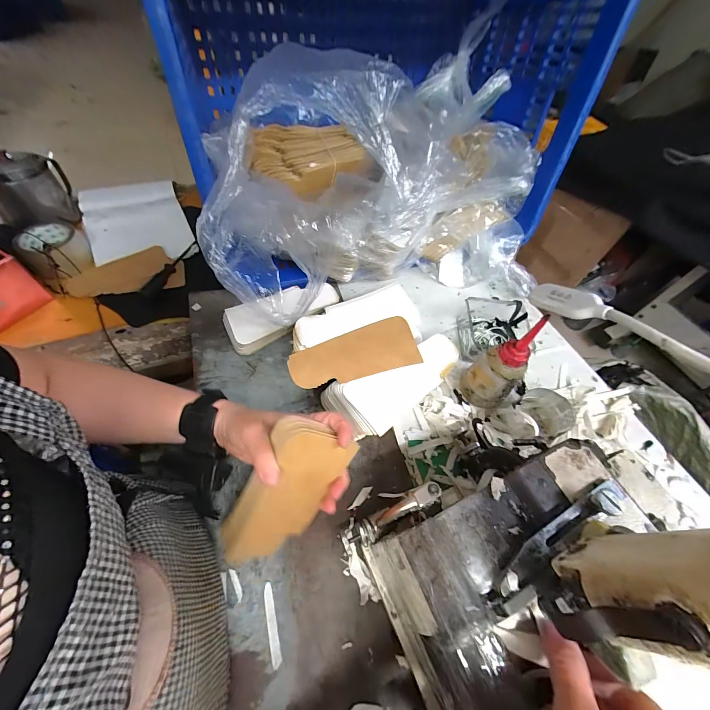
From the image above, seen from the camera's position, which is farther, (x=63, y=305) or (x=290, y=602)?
(x=63, y=305)

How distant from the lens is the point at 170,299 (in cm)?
60.6

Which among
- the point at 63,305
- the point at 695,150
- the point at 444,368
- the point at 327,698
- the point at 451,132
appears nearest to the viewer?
the point at 327,698

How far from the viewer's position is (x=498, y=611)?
0.216 metres

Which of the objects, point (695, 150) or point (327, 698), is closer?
point (327, 698)

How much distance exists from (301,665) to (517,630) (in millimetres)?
216

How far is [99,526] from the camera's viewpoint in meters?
0.164

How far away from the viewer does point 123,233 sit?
26.26 inches

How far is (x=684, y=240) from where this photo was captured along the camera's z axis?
1331 millimetres

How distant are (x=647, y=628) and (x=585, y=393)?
43.3cm

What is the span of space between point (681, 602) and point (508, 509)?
149 millimetres

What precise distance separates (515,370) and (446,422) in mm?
115

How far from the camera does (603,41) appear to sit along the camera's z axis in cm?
44.7

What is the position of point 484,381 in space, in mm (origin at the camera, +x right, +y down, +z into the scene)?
(175, 36, 420)

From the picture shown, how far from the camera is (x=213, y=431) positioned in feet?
1.062

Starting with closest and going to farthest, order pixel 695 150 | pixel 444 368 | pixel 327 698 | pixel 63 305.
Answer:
1. pixel 327 698
2. pixel 444 368
3. pixel 63 305
4. pixel 695 150

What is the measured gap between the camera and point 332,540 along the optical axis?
0.358 m

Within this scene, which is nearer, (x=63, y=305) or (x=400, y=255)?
(x=400, y=255)

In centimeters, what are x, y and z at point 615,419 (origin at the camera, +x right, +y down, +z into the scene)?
(38.4, 9.5, 45.7)

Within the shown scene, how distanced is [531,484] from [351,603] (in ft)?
0.750

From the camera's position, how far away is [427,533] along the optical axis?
255 mm

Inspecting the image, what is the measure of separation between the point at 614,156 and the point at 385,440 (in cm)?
168.7

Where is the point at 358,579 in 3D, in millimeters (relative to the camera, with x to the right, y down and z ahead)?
(4, 245, 338)
